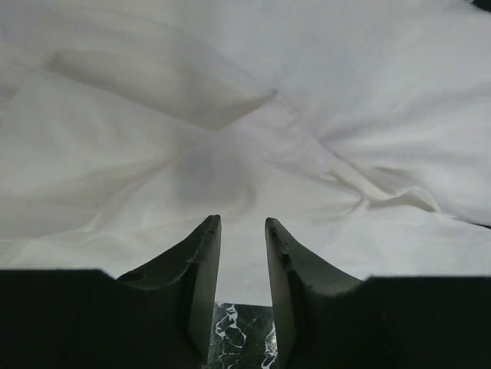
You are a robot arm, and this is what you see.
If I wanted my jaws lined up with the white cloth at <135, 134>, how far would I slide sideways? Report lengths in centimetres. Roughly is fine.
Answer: 6cm to the left
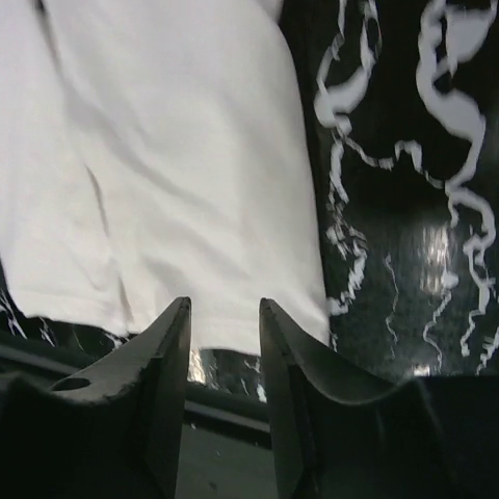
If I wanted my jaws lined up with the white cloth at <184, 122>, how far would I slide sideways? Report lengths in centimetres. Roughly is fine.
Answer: 2cm to the left
